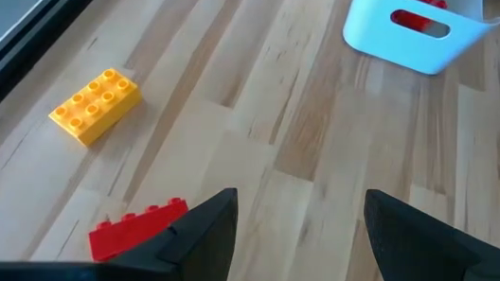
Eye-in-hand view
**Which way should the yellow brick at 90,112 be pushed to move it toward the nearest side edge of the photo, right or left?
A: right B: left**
B

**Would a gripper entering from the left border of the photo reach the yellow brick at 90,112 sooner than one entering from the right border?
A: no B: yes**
B

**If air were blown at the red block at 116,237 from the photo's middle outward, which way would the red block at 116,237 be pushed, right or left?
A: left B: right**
A

